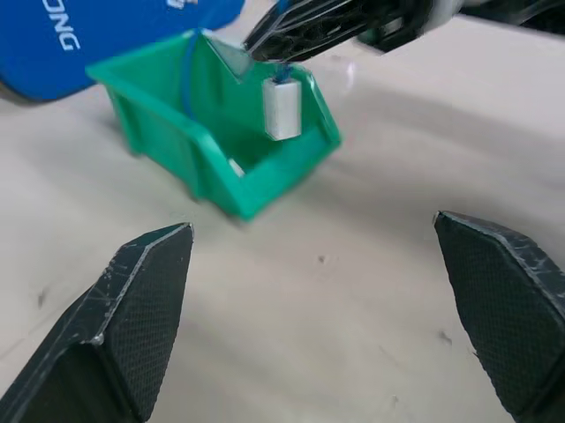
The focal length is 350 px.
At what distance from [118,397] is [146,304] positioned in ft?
0.06

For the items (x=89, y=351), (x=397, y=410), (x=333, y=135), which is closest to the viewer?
(x=89, y=351)

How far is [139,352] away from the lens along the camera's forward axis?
0.07 meters

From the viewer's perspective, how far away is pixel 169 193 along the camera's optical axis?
11.44 inches

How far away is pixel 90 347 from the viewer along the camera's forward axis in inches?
2.19

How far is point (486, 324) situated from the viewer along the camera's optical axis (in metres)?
0.08

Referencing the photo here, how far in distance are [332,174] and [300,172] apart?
3.6 centimetres

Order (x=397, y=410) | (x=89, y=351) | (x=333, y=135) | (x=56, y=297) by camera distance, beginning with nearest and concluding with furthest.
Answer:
(x=89, y=351), (x=397, y=410), (x=56, y=297), (x=333, y=135)

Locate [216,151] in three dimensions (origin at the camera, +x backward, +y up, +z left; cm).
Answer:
(-23.7, 4.2, 4.5)

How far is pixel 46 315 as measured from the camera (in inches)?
8.50

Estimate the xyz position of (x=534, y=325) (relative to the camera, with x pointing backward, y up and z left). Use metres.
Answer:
(-0.063, -0.021, -0.046)

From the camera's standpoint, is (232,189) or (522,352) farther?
(232,189)

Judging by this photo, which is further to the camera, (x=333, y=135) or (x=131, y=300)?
(x=333, y=135)

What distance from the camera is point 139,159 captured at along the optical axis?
320 millimetres

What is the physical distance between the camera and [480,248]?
7.9 cm

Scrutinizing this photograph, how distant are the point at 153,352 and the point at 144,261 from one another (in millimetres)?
19

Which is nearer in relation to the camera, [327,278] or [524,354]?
[524,354]

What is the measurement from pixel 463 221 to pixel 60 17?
1.368ft

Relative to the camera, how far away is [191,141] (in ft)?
0.79

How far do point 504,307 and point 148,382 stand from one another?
0.242 feet

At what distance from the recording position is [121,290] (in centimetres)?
6.4

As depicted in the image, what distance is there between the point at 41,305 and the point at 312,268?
179mm

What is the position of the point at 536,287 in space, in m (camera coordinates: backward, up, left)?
(-0.063, -0.014, -0.047)
